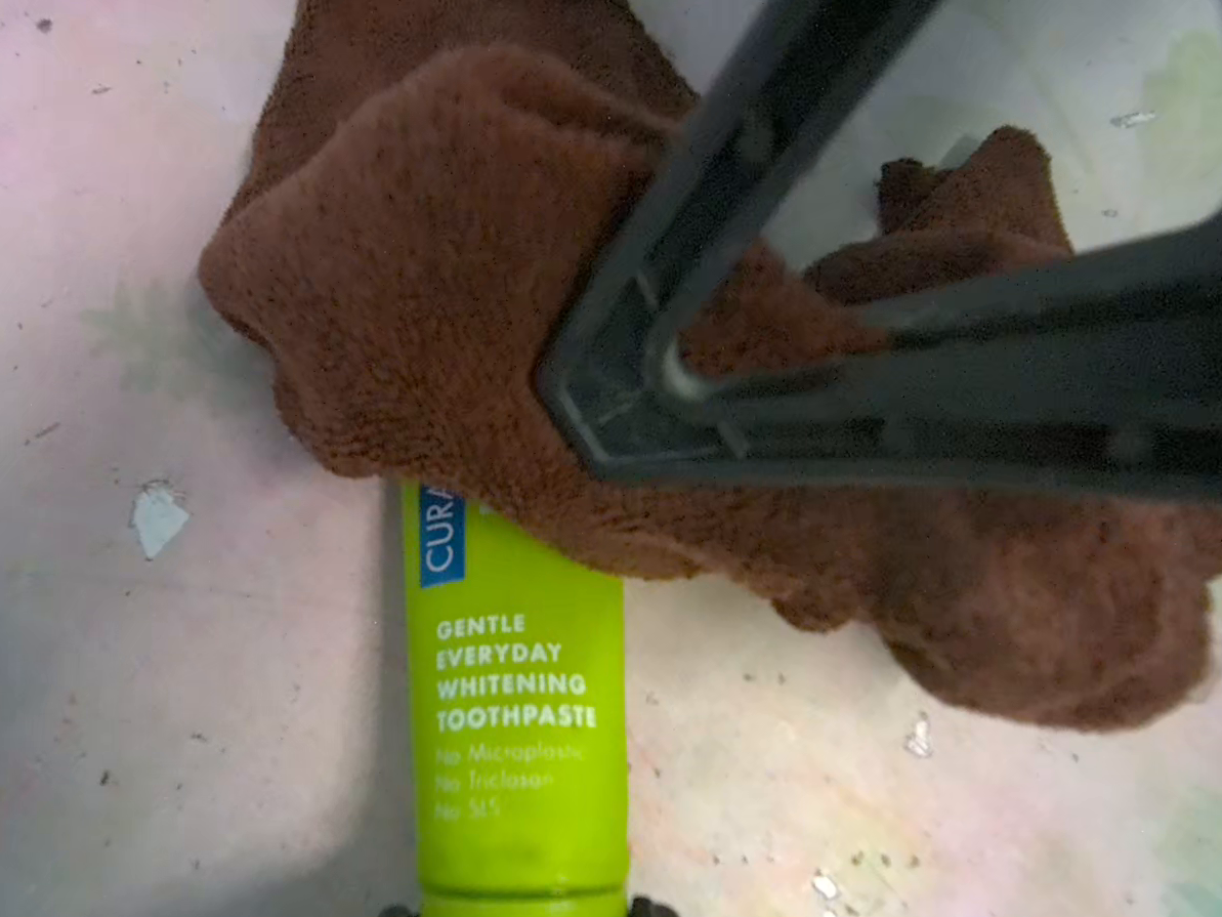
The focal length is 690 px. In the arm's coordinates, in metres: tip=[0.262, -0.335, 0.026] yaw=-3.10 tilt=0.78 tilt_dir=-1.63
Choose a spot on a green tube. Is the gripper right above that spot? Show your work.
Green tube: pixel (514, 620)
Going straight down, the gripper lands at: (529, 898)
Error right in the image ≈ -0.004 m
Error up in the image ≈ 0.033 m
Image right, in the arm's axes = (cos(yaw), sin(yaw)) = (cos(-3.10), sin(-3.10)) = (-0.999, -0.042)
Image up, in the arm's axes = (-sin(yaw), cos(yaw)) = (0.042, -0.999)
Move = error right × image right + error up × image up = -0.004 × (-0.999, -0.042) + 0.033 × (0.042, -0.999) = (0.005, -0.033) m
Goal = tip + move = (0.262, -0.335) + (0.005, -0.033) = (0.267, -0.368) m
Length of the move = √(0.005² + (-0.033)²) = 0.033 m
Lined up (within 0.02 m)? 0.033 ≥ 0.02, so no
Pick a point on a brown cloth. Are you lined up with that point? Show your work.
Brown cloth: pixel (459, 189)
Going straight down, the gripper lands at: (529, 898)
Error right in the image ≈ -0.011 m
Error up in the image ≈ 0.071 m
Image right, in the arm's axes = (cos(yaw), sin(yaw)) = (cos(-3.10), sin(-3.10)) = (-0.999, -0.042)
Image up, in the arm's axes = (-sin(yaw), cos(yaw)) = (0.042, -0.999)
Move = error right × image right + error up × image up = -0.011 × (-0.999, -0.042) + 0.071 × (0.042, -0.999) = (0.014, -0.070) m
Goal = tip + move = (0.262, -0.335) + (0.014, -0.070) = (0.276, -0.405) m
Length of the move = √(0.014² + (-0.070)²) = 0.071 m
Lined up (within 0.02 m)? 0.071 ≥ 0.02, so no
